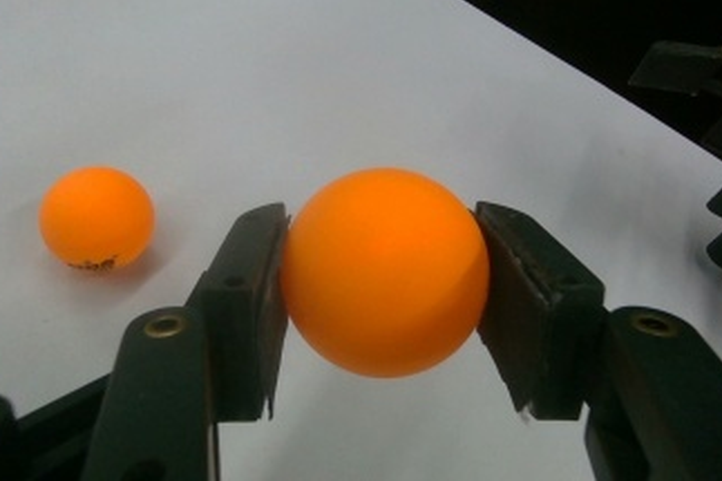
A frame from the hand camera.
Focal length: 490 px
distance camera the orange ball at pixel column 387, row 262
(1) 70 millimetres
(2) 724 millimetres
(3) 152 millimetres
(4) 332 millimetres
1
Estimate the orange ball at pixel column 387, row 262's real width, not how big it looks in the image.
(1) 20 millimetres
(2) 13 millimetres
(3) 33 millimetres
(4) 8 millimetres
3
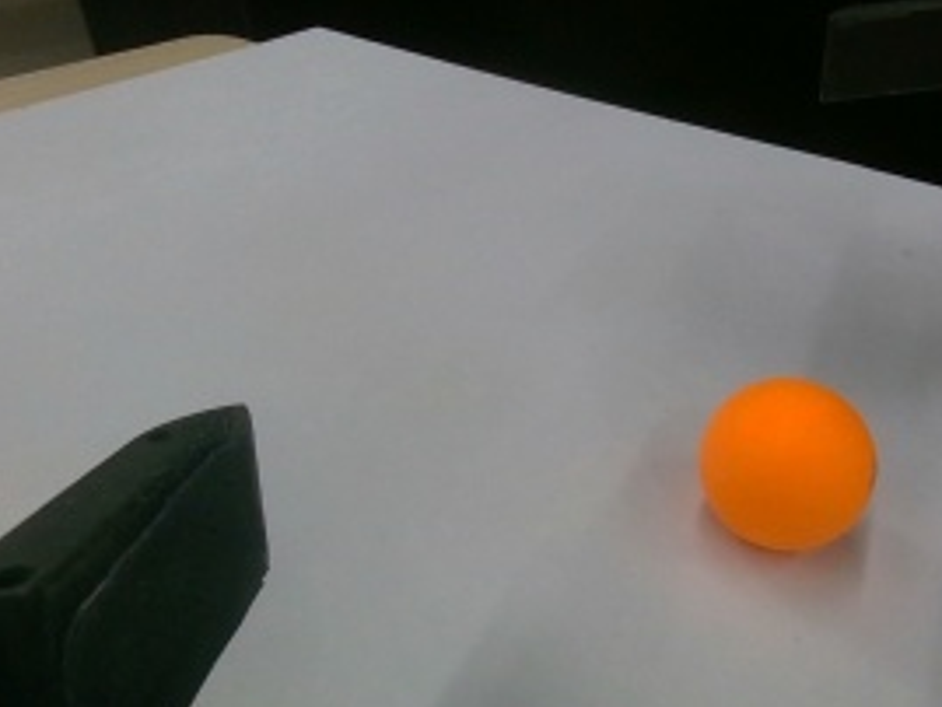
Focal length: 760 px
distance camera the orange ball at pixel column 789, row 446
(1) 96 millimetres
(2) 282 millimetres
(3) 165 millimetres
(4) 481 millimetres
3
